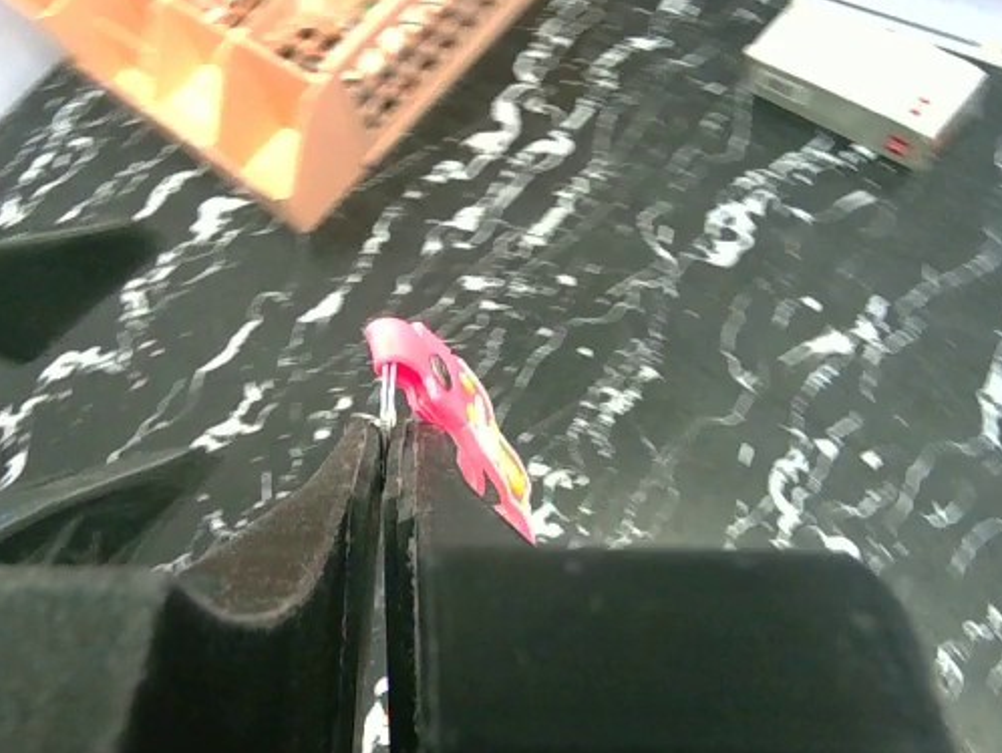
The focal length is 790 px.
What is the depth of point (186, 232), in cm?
56.9
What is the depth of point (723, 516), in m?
0.400
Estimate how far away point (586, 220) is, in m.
0.492
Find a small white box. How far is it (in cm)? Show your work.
Pixel: (862, 77)
Opposite edges: (837, 131), (886, 26)
Size in the image = sqrt((886 - 837)^2 + (131 - 26)^2) = 116 px
Actual size ≈ 6.4 cm
Distance = focal length * actual size / size in the image = 790 * 6.4 / 116 = 43.6 cm
